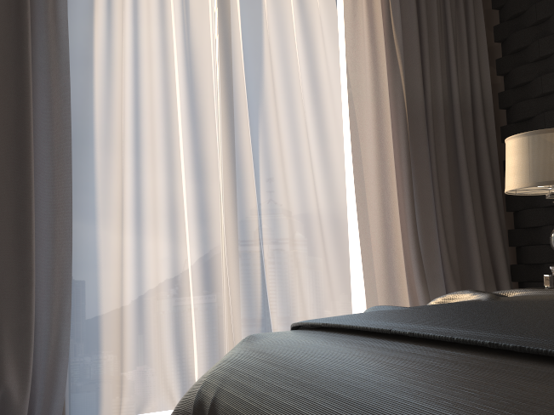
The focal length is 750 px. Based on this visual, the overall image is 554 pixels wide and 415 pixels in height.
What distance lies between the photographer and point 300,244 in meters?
3.78

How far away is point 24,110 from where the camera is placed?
3086 mm

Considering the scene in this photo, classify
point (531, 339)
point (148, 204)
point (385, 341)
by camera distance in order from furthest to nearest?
point (148, 204) → point (385, 341) → point (531, 339)

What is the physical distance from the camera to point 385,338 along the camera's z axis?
55.6 inches

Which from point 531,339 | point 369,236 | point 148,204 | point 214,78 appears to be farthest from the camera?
point 369,236

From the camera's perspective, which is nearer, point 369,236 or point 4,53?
point 4,53

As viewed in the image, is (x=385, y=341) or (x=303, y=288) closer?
(x=385, y=341)

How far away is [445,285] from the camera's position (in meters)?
4.02

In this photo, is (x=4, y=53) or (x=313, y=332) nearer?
(x=313, y=332)

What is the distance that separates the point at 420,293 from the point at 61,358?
180 cm

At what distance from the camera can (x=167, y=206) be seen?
11.3 feet

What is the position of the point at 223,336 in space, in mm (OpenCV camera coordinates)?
(-244, 591, 3477)

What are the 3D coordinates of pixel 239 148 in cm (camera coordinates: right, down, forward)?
(-18, -29, 363)

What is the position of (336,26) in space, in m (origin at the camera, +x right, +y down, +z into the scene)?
(0.32, -0.97, 3.98)

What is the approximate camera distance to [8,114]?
3089 millimetres

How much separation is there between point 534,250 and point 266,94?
5.46ft

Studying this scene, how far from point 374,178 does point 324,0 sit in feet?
3.26

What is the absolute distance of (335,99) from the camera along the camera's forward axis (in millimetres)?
3947

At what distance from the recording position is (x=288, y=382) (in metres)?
1.36

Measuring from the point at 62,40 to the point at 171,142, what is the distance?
637 mm

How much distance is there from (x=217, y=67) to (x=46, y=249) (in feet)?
4.01

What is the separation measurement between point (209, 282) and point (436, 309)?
1.97 metres

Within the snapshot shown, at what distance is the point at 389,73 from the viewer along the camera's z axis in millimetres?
4064
